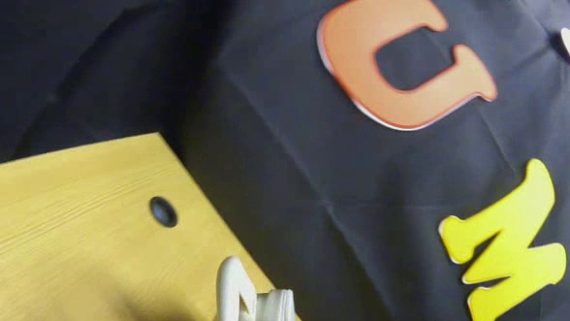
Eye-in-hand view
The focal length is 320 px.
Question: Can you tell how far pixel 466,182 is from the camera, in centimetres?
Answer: 52.3 cm

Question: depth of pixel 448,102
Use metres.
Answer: 0.522 m

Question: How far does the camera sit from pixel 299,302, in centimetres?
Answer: 57.5 cm

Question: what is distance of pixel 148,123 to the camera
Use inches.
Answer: 23.0 in

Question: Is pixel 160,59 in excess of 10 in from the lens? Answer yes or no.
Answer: yes

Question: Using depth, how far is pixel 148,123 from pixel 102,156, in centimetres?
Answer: 20.4 cm

